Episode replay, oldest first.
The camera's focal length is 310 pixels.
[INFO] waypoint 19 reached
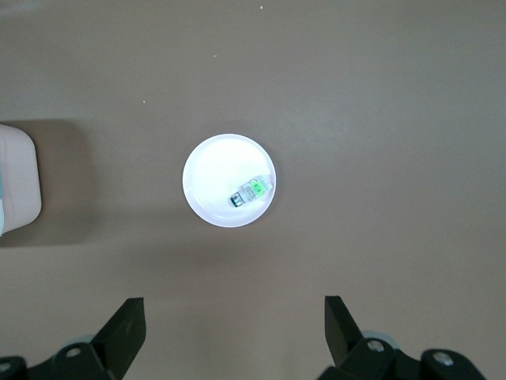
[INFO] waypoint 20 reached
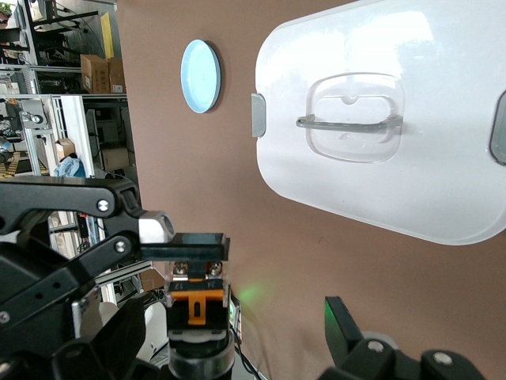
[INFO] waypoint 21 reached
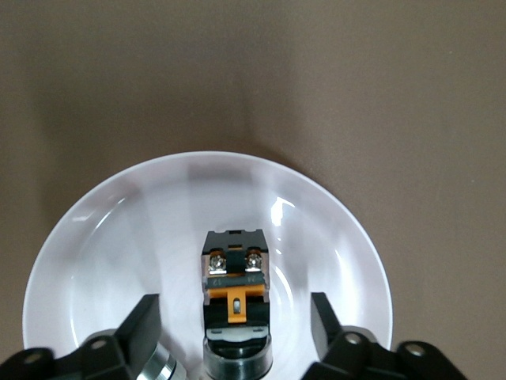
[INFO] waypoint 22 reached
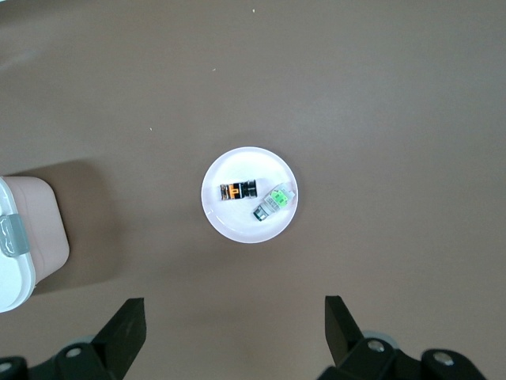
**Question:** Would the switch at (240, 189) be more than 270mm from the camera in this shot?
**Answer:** Yes

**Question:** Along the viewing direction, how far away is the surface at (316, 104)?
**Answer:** The camera sees the surface at (316, 104) at a depth of 571mm.

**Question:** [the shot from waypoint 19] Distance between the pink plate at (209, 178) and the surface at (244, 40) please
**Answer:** The straight-line distance between the pink plate at (209, 178) and the surface at (244, 40) is 279mm.

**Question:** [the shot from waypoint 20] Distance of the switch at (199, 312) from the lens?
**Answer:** The distance between the lens and the switch at (199, 312) is 139mm.

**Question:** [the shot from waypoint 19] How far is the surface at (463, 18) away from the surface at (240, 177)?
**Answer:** The Euclidean distance from the surface at (463, 18) to the surface at (240, 177) measures 529mm.

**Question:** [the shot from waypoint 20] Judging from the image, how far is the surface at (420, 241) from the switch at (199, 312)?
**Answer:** distance from the surface at (420, 241) to the switch at (199, 312) is roughly 432mm

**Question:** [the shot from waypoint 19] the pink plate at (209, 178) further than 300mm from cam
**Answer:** Yes

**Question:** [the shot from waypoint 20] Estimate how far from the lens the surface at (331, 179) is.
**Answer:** The z-distance from the camera to the surface at (331, 179) is 385mm.

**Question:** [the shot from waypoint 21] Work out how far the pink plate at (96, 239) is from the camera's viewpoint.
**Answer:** The pink plate at (96, 239) has a depth from the camera of 150mm.

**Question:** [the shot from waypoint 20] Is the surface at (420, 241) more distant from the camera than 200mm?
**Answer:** Yes

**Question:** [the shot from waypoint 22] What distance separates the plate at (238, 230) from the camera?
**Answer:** From the lens, the plate at (238, 230) is about 599mm away.

